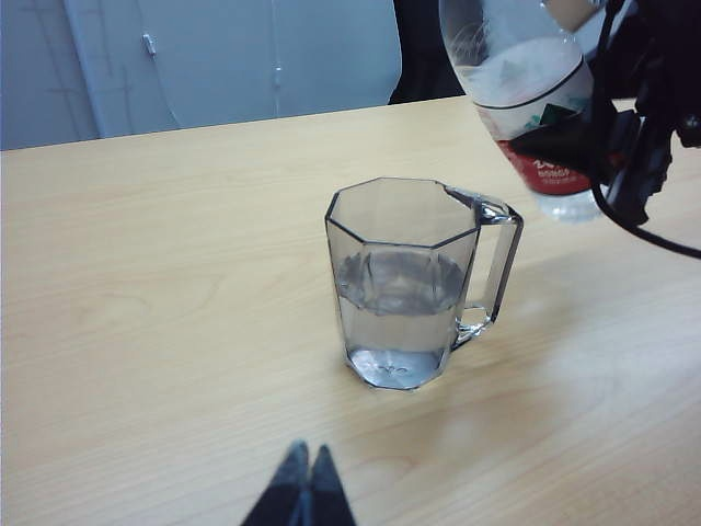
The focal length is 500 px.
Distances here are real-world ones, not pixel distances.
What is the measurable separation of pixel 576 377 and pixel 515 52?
7.46 inches

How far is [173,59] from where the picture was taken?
1653mm

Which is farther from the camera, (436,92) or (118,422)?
(436,92)

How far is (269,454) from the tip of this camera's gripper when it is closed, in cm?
17.2

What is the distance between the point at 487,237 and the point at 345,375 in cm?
20.5

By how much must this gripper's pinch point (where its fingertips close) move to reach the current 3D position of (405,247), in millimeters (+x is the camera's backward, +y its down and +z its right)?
(-132, -46, 30)

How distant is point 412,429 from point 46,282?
0.970ft

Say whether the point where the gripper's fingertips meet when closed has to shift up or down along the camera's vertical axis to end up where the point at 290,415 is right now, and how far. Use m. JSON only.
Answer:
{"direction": "down", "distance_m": 0.045}

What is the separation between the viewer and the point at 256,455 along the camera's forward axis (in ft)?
0.825

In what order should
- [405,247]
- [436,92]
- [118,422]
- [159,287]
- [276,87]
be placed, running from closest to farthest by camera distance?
[405,247], [118,422], [159,287], [436,92], [276,87]

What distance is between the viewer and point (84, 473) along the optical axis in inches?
9.54

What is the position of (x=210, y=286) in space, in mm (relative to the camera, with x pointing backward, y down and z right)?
(-372, 17, -111)

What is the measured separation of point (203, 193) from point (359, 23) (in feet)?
5.082

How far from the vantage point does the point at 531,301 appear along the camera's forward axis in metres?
0.359

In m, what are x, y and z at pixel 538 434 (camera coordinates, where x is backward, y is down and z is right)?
(-0.263, 0.089, 0.094)

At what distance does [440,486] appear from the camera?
0.238 metres

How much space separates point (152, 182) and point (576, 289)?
16.68 inches

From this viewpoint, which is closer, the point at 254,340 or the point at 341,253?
the point at 341,253

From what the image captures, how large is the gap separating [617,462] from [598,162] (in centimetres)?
16.0

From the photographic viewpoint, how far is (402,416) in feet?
0.890

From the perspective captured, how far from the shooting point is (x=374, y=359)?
0.911 feet

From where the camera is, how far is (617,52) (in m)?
0.255

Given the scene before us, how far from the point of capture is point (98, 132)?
5.503ft

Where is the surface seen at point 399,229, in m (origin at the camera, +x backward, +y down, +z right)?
(-0.295, -0.021, 0.023)

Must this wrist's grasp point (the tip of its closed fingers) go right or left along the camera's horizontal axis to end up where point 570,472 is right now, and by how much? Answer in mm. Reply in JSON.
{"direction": "right", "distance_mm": 112}

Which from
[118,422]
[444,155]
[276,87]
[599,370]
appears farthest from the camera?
[276,87]

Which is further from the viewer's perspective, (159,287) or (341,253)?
(159,287)
